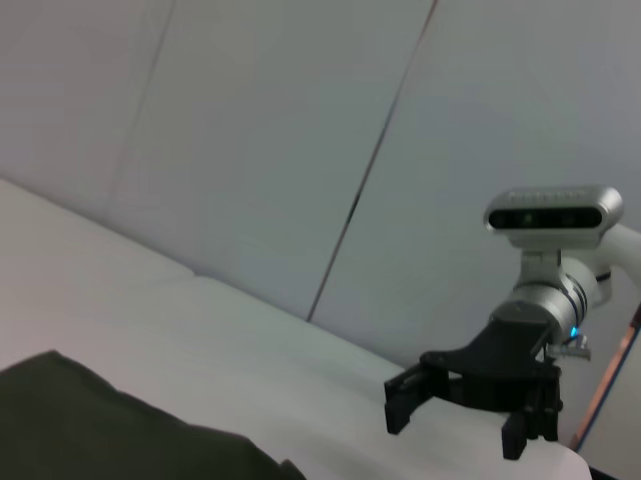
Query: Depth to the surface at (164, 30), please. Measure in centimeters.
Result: About 95.4 cm.
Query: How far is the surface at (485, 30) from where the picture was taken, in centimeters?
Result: It's about 81.9 cm away.
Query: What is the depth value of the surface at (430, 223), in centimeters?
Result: The surface at (430, 223) sits about 85.4 cm away.
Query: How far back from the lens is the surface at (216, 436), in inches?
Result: Looks like 19.1 in.
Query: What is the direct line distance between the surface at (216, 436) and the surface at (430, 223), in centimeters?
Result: Looks like 47.5 cm.
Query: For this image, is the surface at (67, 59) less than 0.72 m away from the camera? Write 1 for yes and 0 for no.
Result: 0
